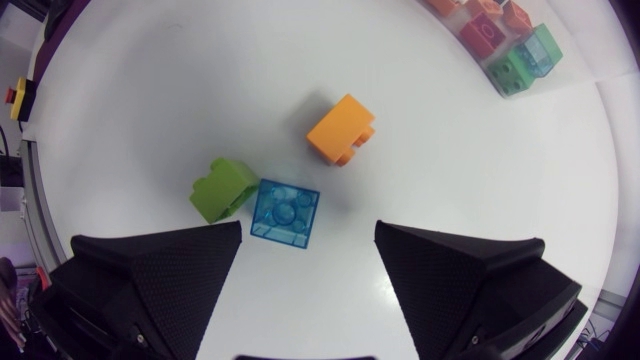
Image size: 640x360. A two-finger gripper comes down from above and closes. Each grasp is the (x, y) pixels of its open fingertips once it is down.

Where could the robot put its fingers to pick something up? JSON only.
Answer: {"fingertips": [[310, 112], [368, 166]]}

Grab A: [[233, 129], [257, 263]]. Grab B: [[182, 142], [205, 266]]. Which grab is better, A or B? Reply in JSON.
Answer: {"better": "A", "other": "slips"}

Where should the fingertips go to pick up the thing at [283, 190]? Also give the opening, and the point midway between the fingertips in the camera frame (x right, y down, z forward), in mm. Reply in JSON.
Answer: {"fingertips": [[247, 243], [271, 158]], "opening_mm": 54, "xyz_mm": [-31, 20, 131]}

